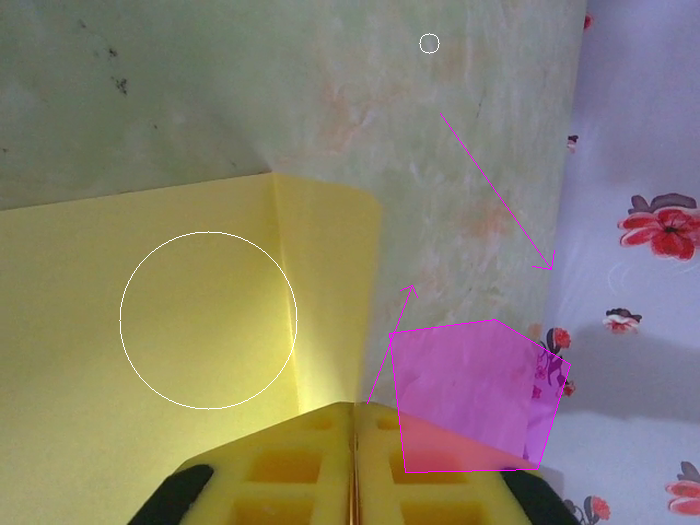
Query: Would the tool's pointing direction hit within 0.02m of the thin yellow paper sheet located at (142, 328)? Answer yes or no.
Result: No
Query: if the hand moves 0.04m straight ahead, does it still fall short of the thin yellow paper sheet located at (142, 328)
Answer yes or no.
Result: No
